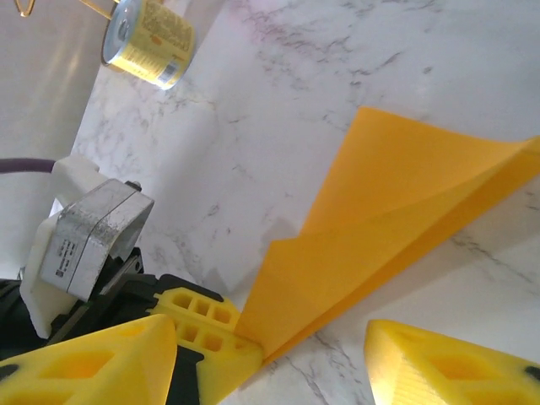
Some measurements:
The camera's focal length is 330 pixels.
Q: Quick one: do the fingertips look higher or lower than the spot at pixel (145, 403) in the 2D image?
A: The fingertips are higher in the 2D image.
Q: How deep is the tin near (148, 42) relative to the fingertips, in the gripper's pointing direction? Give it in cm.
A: 26.8 centimetres in the pointing direction.
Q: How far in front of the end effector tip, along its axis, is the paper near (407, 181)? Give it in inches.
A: 2.8 inches forward.
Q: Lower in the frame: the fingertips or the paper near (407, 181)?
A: In the frame, the fingertips appear lower than the paper near (407, 181).
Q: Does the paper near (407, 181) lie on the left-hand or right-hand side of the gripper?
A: The answer is right.
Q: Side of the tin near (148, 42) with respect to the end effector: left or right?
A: Easy: left.
